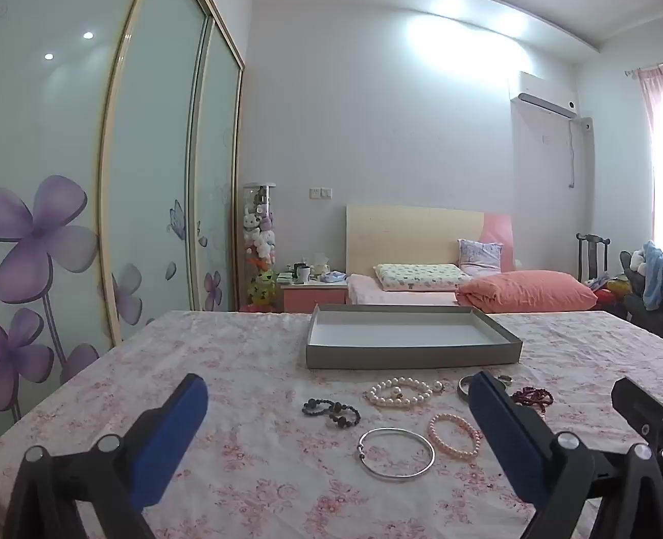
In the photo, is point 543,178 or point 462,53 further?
point 543,178

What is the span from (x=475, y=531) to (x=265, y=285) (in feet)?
7.31

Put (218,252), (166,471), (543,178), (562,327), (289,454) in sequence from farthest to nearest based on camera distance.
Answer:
(543,178), (218,252), (562,327), (289,454), (166,471)

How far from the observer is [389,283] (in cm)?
205.1

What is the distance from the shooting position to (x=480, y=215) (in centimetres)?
245.7

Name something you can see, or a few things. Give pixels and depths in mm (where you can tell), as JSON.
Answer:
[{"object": "silver bangle", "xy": [396, 453]}, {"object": "black bead bracelet", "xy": [331, 412]}, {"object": "small pink pearl bracelet", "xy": [455, 436]}, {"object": "empty grey tray", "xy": [408, 355], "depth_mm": 406}, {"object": "white pearl bracelet", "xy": [400, 393]}]

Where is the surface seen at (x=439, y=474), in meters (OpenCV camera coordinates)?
(0.091, 0.172, 0.213)

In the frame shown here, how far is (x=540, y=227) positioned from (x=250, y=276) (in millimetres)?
2703

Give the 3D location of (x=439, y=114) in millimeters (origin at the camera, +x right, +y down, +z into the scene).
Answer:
(916, -1359, 2375)

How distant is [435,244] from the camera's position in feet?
8.08

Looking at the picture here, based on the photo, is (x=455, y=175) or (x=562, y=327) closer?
(x=562, y=327)

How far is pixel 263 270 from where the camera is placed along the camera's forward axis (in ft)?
7.67

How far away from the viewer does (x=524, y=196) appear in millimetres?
2508

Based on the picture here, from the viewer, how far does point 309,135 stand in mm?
2381

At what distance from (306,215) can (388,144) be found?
0.89m

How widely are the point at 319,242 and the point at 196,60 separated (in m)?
1.65

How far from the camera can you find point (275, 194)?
2.45 metres

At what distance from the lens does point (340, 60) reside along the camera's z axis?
2.27 meters
